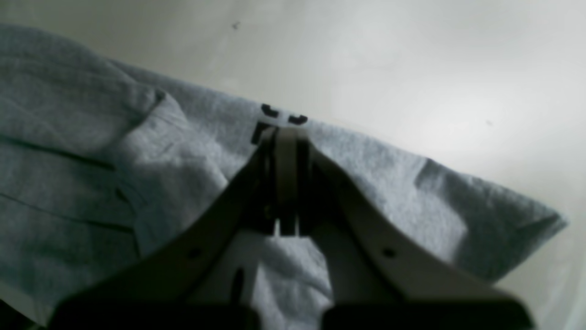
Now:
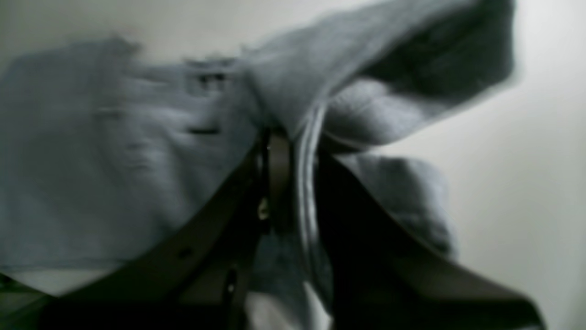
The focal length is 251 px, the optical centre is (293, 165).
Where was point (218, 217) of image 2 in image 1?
on the gripper
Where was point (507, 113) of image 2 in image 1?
[578, 205]
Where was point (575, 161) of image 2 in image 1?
out of view
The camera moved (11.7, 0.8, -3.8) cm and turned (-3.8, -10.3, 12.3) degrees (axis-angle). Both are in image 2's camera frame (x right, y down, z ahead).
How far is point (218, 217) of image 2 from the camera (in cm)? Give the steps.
In image 1: it moves with the camera, so can't triangulate
Depth ≈ 6.9 cm
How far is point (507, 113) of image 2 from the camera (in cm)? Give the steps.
In image 1: (578, 205)
Lens distortion: too large to triangulate
Depth ≈ 21.8 cm
